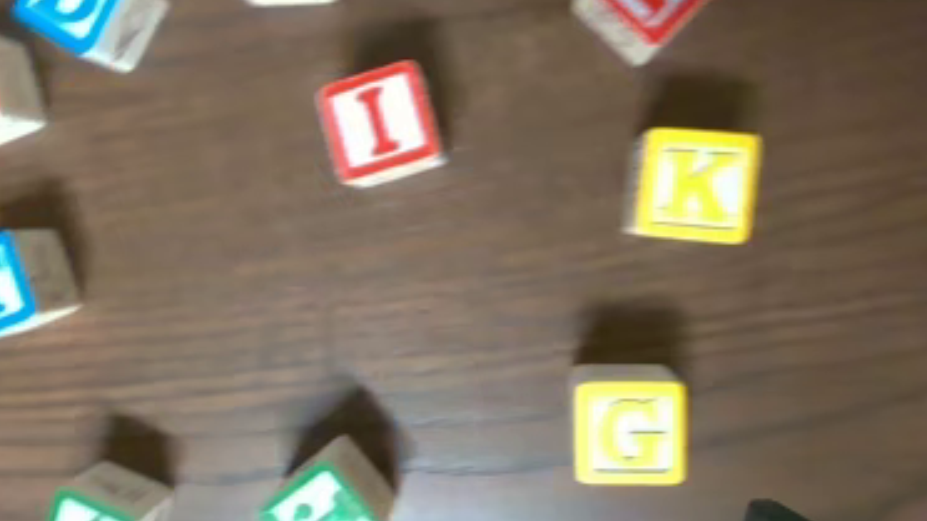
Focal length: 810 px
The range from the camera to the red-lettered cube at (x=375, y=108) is 24cm.
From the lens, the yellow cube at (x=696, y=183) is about 23cm away.
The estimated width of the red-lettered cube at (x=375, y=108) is 3cm.
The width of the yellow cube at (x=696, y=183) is 3cm.
